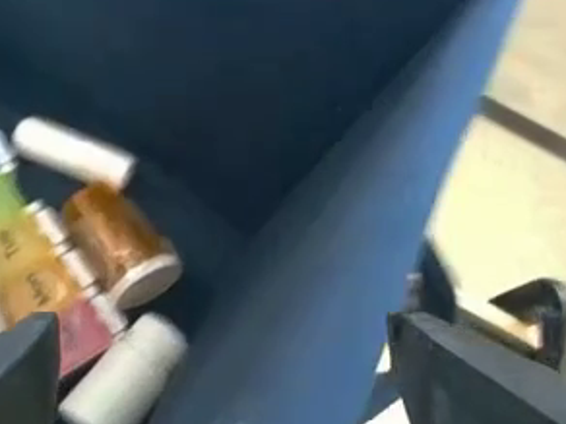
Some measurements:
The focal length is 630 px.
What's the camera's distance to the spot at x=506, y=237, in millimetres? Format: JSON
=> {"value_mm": 1571}
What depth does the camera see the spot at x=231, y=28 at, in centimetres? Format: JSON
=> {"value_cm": 31}
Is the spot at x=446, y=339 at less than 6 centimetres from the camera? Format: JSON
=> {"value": false}
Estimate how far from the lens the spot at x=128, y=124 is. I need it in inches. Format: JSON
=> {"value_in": 15}
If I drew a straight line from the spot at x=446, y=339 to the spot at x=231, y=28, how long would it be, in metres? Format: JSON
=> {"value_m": 0.24}
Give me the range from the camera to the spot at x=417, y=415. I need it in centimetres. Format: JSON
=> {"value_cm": 11}
